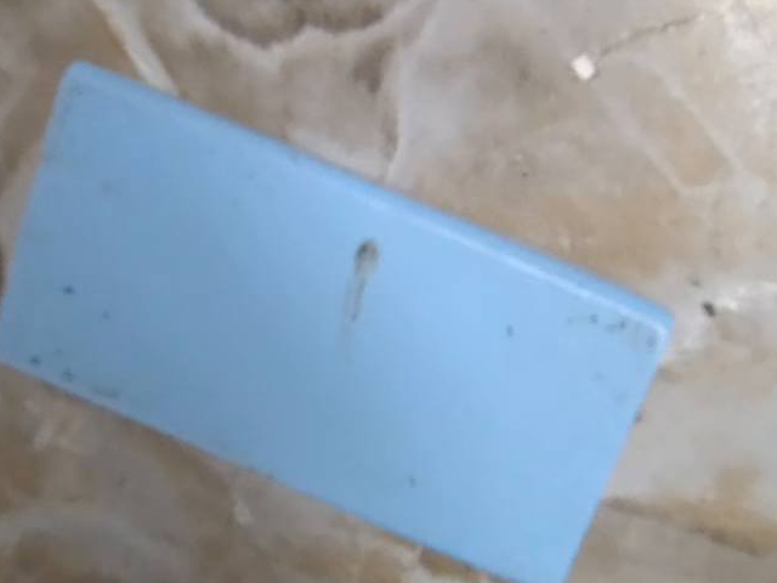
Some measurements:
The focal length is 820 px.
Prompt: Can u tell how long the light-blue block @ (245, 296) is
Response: 5.9 centimetres end to end.

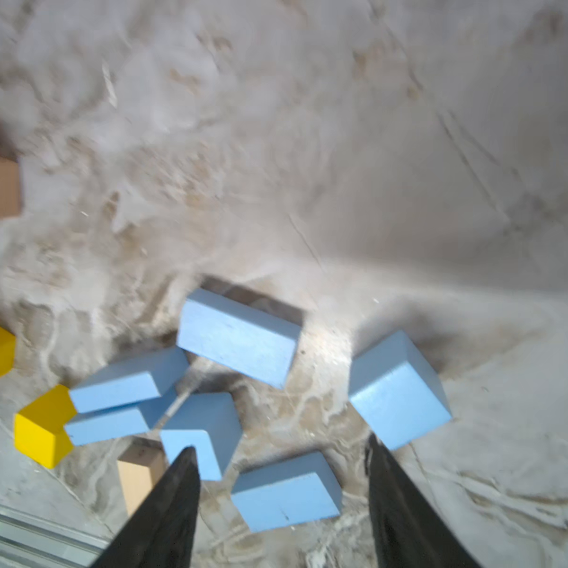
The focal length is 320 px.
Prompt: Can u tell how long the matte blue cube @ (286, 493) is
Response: 6.2 centimetres end to end.

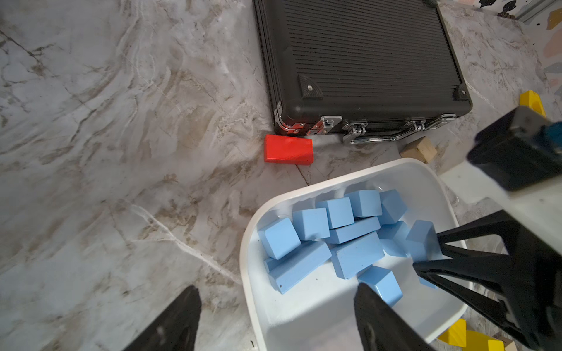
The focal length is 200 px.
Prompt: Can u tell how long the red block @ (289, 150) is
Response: 6.1 centimetres end to end.

